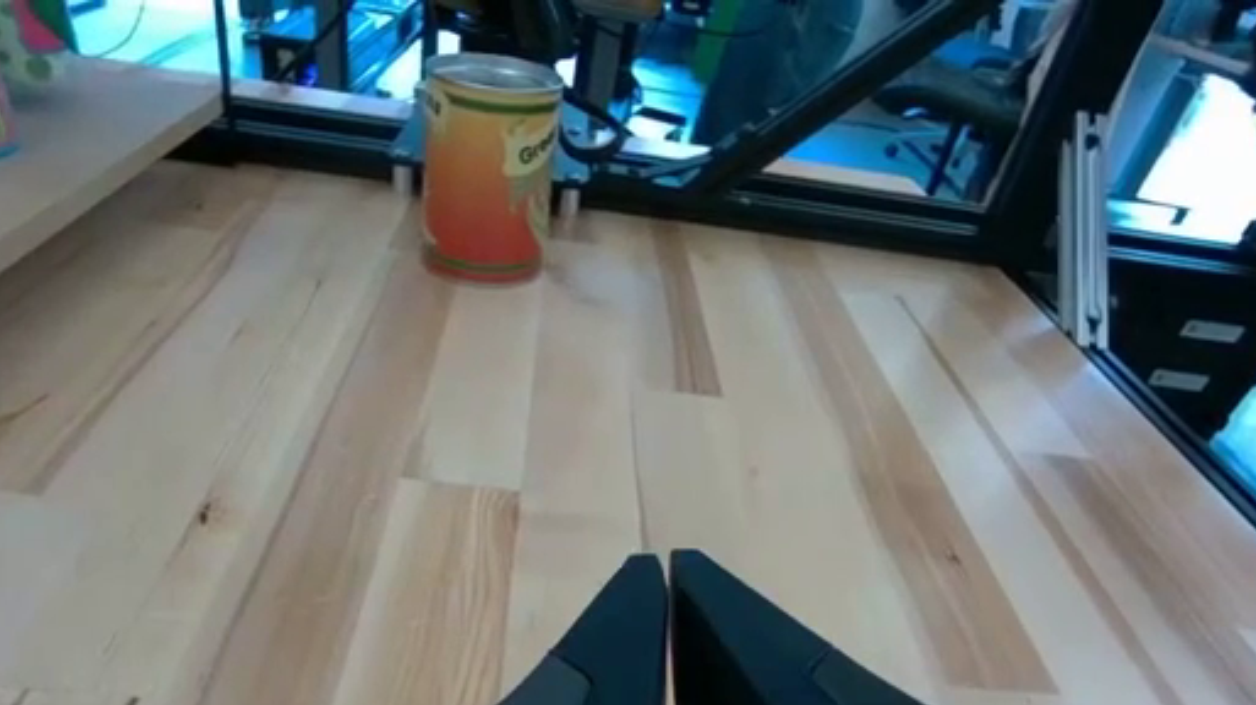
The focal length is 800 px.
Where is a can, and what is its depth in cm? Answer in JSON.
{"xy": [488, 96], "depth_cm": 35.9}
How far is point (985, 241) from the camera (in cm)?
54.7
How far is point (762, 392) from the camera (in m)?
0.373
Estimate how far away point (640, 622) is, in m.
0.081
